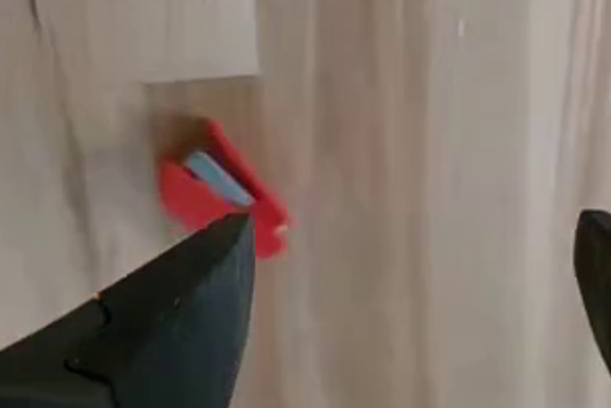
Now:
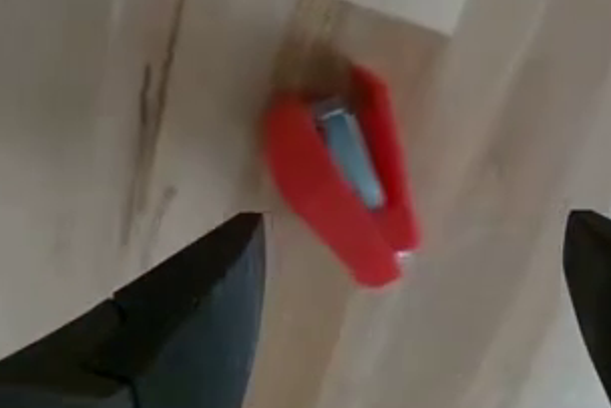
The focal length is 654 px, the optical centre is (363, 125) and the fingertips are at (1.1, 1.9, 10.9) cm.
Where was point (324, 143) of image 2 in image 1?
[198, 179]
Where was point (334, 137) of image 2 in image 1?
[202, 173]
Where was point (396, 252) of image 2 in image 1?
[275, 229]
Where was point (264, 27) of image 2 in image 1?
[133, 119]
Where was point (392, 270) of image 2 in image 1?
[277, 242]
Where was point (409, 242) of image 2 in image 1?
[280, 221]
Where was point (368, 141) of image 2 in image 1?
[225, 166]
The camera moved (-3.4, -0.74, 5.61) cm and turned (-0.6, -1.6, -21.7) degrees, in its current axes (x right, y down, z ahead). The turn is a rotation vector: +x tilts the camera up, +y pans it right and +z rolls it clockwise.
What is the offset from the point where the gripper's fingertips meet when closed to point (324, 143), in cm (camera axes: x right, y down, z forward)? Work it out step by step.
Match in image 1: (198, 179)
Lens distortion: small
Without the rotation = (198, 179) rotated by (0.6, 1.6, 21.7) degrees = (210, 111)
Shift in x = 210 - 324 = -114 px
Pixels from centre = 210 - 363 = -153 px
Depth = (focal length · move right - pixels from centre · move ahead) / shift = (654 · (-3.4) - (-153) · 5.61) / (-114) = (-2223.6 - (-858.33)) / (-114) = -1365.27 / (-114) = 12.0 cm
Right of the camera = (x - centre x) · depth / focal length = (324 - 363) · 12.0 / 654 = -0.7 cm
Down from the camera = (y - centre y) · depth / focal length = (143 - 125) · 12.0 / 654 = 0.3 cm
From the fingertips = (right, down, depth) - fingertips = (-0.7, 0.3, 12.0) - (1.1, 1.9, 10.9) = (-1.8, -1.6, 1.1) cm
Would the fingertips close on that exact spot? maybe
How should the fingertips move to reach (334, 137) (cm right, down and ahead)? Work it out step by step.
Match in image 1: (202, 173)
Lens distortion: small
Without the rotation = (202, 173) rotated by (0.6, 1.6, 21.7) degrees = (216, 107)
Shift in x = 216 - 334 = -118 px
Pixels from centre = 216 - 363 = -147 px
Depth = (focal length · move right - pixels from centre · move ahead) / shift = (654 · (-3.4) - (-147) · 5.61) / (-118) = (-2223.6 - (-824.67)) / (-118) = -1398.93 / (-118) = 11.9 cm
Right of the camera = (x - centre x) · depth / focal length = (334 - 363) · 11.9 / 654 = -0.5 cm
Down from the camera = (y - centre y) · depth / focal length = (137 - 125) · 11.9 / 654 = 0.2 cm
From the fingertips = (right, down, depth) - fingertips = (-0.5, 0.2, 11.9) - (1.1, 1.9, 10.9) = (-1.6, -1.7, 1.0) cm
Would the fingertips close on that exact spot? maybe
